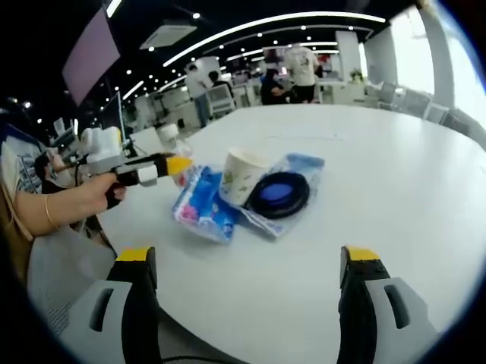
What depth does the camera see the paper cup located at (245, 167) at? approximately 24.0cm
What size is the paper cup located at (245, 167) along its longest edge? approximately 8.9cm
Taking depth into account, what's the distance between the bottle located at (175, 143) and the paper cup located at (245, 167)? approximately 13.6cm
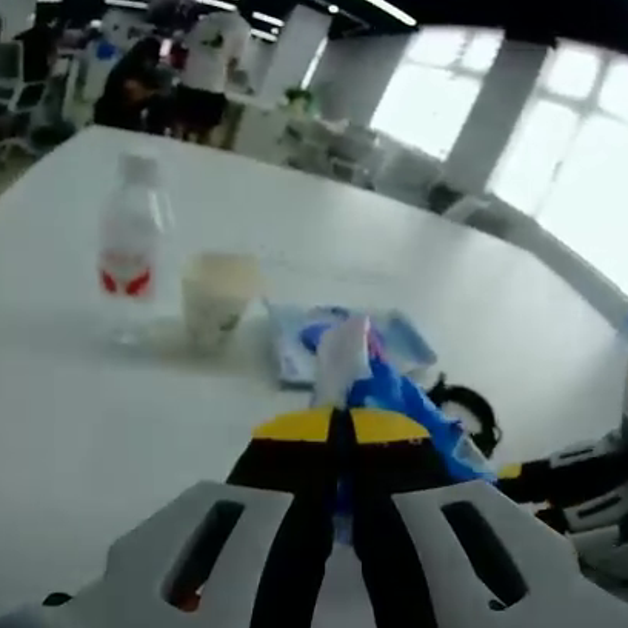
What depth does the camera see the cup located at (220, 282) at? approximately 28.3cm
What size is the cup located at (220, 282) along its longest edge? approximately 9.0cm
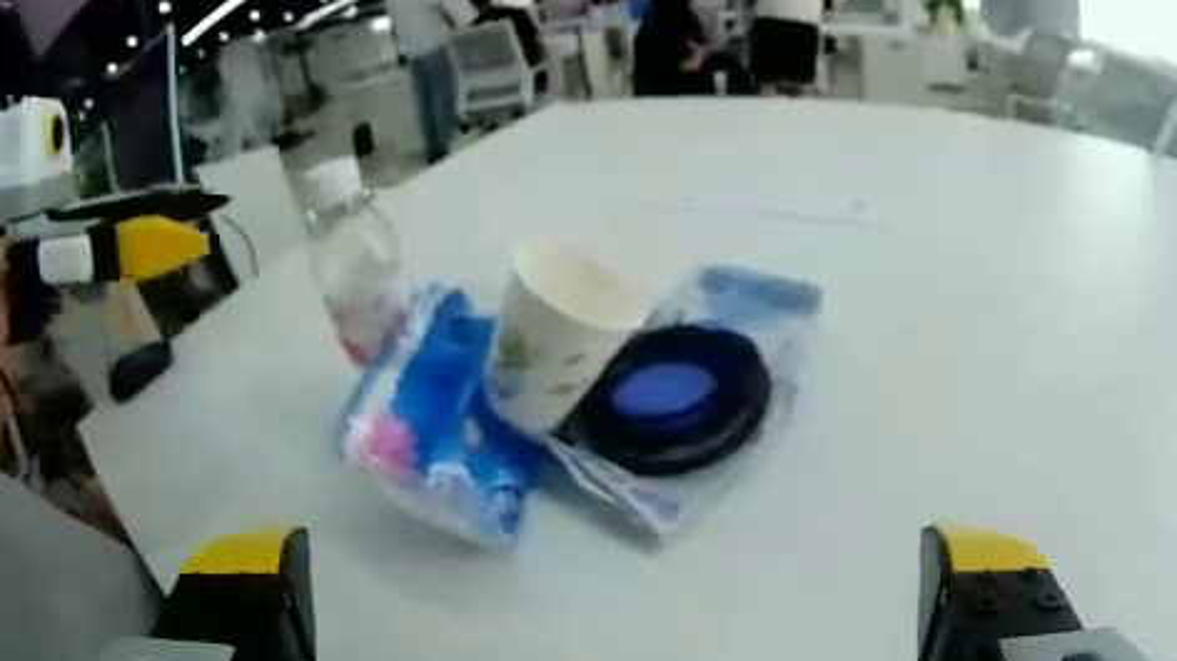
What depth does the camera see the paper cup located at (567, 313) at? approximately 24.6cm
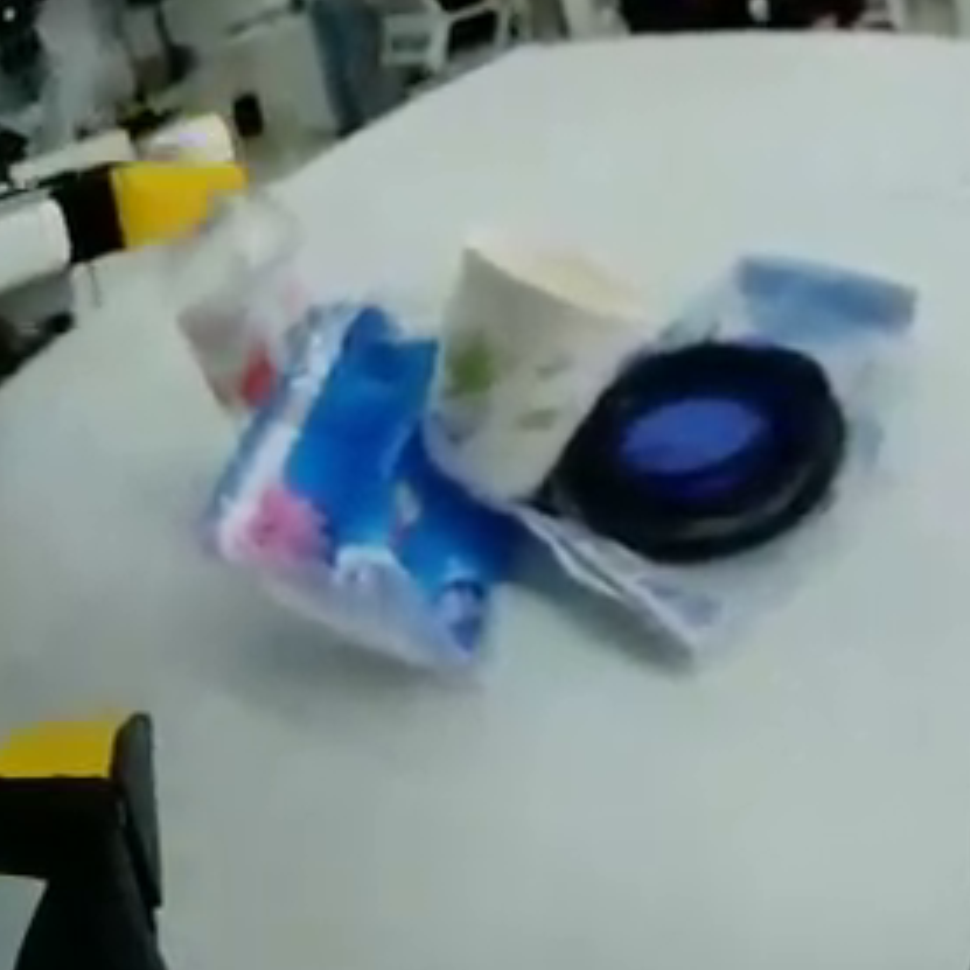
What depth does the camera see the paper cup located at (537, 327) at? approximately 23.8cm
